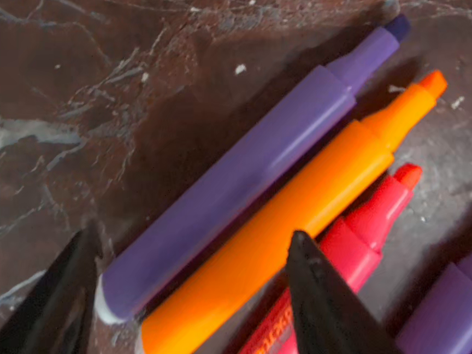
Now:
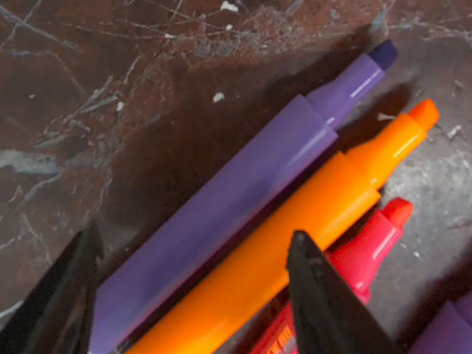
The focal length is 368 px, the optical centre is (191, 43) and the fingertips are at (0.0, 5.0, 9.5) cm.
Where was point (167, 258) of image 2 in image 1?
[189, 223]
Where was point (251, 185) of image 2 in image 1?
[271, 152]
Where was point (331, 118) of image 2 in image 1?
[350, 86]
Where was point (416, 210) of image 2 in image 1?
[423, 175]
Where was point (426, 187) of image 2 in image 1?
[432, 155]
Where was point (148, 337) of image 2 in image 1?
[164, 307]
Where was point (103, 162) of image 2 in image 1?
[126, 132]
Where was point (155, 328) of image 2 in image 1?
[171, 298]
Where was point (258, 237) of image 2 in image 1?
[276, 203]
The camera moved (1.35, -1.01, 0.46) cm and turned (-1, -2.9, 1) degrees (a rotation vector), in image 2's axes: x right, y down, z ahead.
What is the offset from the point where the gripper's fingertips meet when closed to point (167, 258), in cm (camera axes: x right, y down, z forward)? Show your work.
In image 1: (189, 223)
Lens distortion: small
With the camera's turn undone = (189, 223) rotated by (1, 2.9, -1) degrees = (211, 215)
Parallax in x = 211 - 167 = 44 px
Pixels from centre = 211 - 191 = 20 px
Depth = (focal length * move right - pixels from centre * move ahead) / parallax = (368 * 1.35 - 20 * 0.46) / 44 = (496.8 - 9.2) / 44 = 487.6 / 44 = 11.1 cm
Right of the camera: about -0.7 cm
Down from the camera: about 6.1 cm
From the fingertips = (right, down, depth) - fingertips = (-0.7, 6.1, 11.1) - (0.0, 5.0, 9.5) = (-0.7, 1.1, 1.6) cm
Between the fingers? maybe
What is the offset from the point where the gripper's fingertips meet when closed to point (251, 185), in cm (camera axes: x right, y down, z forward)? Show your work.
In image 1: (271, 152)
Lens distortion: small
With the camera's turn undone = (271, 152) rotated by (1, 2.9, -1) degrees = (292, 145)
Parallax in x = 292 - 251 = 41 px
Pixels from centre = 292 - 191 = 101 px
Depth = (focal length * move right - pixels from centre * move ahead) / parallax = (368 * 1.35 - 101 * 0.46) / 41 = (496.8 - 46.46) / 41 = 450.34 / 41 = 11.0 cm
Right of the camera: about 1.8 cm
Down from the camera: about 4.0 cm
From the fingertips = (right, down, depth) - fingertips = (1.8, 4.0, 11.0) - (0.0, 5.0, 9.5) = (1.8, -1.0, 1.5) cm
Between the fingers? no
